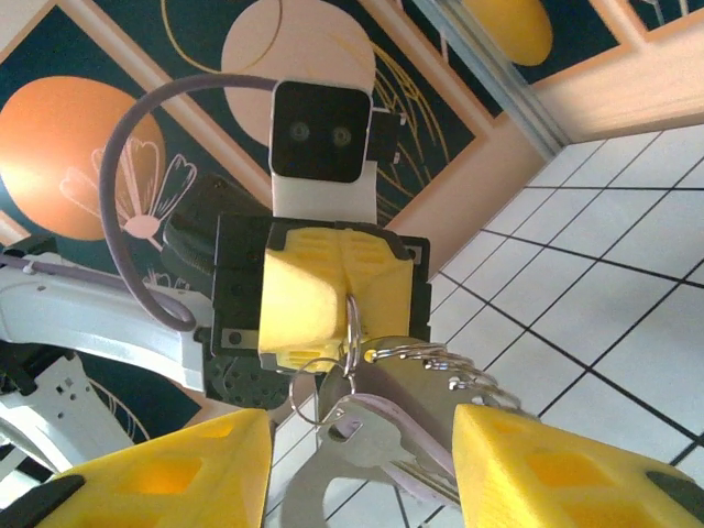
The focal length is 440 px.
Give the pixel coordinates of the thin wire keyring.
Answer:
[353,334]

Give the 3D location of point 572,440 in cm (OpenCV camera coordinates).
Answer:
(3.7, 2.9, 7.2)

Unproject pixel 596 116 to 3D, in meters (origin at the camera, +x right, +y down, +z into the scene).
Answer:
(0.366, -0.228, 0.643)

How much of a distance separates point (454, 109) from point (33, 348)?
68.6cm

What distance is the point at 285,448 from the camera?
2.235 feet

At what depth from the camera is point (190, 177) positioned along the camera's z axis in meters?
0.730

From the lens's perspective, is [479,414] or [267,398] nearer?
[479,414]

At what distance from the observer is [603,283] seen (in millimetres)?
408

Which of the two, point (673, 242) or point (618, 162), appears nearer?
point (673, 242)

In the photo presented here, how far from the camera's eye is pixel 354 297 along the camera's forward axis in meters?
0.123

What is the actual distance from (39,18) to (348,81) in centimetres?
48.3

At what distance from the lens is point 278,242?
15.6 cm

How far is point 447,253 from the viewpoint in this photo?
2.596ft

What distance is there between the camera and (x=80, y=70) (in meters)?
0.681

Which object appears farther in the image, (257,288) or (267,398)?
(267,398)

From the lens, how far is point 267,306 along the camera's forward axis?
0.448 feet

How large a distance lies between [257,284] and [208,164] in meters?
0.595

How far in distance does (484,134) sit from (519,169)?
0.090m
